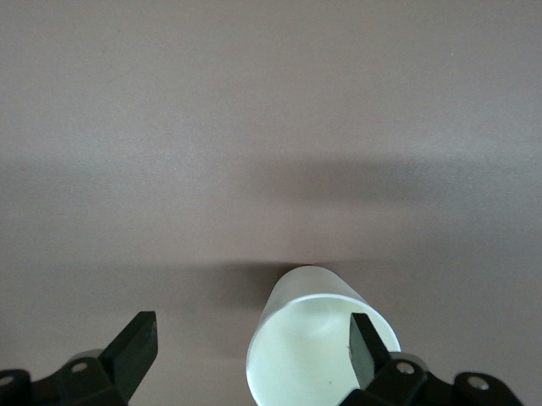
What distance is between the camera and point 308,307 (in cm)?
24.1

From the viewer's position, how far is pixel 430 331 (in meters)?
0.246

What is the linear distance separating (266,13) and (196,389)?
27.8 centimetres

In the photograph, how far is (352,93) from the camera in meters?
0.225

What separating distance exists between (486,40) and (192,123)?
209 mm

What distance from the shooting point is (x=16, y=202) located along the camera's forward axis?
0.234 metres

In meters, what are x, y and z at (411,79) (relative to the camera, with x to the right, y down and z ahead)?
(0.095, -0.088, 0.224)

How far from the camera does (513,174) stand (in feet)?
0.763

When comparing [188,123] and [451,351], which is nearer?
[188,123]

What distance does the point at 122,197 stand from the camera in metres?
0.233

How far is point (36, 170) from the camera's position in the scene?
0.758 ft

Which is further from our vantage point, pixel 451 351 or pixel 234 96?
pixel 451 351

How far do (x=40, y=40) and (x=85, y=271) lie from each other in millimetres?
163

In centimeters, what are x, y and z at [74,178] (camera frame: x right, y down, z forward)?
(-14.1, -2.0, 23.2)

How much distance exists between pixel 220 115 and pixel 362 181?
0.360 feet

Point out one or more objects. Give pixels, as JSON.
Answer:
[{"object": "white cup", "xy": [313, 347]}]

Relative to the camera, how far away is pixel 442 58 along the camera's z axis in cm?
22.3
